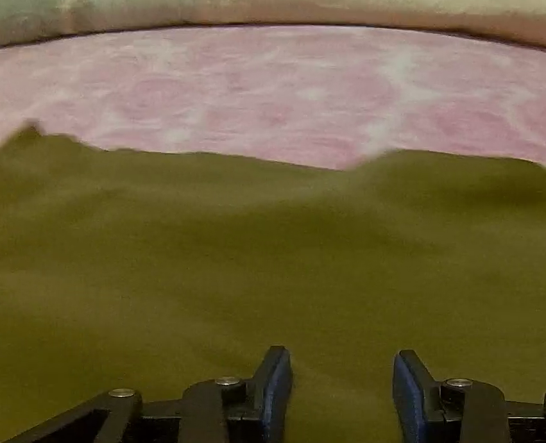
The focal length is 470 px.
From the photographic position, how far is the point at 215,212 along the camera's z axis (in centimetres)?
21.0

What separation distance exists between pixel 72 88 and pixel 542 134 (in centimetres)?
49.3

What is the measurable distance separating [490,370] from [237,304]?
0.296 ft

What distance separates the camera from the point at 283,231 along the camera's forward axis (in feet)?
0.630

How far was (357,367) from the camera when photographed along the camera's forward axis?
0.136m

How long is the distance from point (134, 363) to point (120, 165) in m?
0.162

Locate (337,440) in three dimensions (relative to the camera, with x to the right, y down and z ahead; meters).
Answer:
(0.016, 0.060, 0.121)

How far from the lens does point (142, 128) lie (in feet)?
1.303

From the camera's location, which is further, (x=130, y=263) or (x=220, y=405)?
(x=130, y=263)

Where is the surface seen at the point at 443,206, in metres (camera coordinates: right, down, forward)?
(0.078, -0.007, 0.210)

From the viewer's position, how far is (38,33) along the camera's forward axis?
768mm

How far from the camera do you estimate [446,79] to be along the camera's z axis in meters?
0.437

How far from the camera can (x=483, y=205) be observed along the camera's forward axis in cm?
20.8

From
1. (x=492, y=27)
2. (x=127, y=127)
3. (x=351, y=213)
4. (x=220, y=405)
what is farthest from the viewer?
(x=492, y=27)

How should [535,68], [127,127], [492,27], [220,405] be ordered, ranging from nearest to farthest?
[220,405], [127,127], [535,68], [492,27]

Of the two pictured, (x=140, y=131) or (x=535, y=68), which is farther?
(x=535, y=68)

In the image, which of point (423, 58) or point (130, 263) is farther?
point (423, 58)

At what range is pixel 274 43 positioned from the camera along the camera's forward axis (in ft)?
1.871

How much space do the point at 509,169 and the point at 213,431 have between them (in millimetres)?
201

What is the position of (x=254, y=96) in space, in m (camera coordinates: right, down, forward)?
(-0.019, -0.115, 0.431)

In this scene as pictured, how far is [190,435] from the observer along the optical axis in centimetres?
7.5

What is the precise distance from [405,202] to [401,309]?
66 millimetres

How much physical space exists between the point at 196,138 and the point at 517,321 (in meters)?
0.281
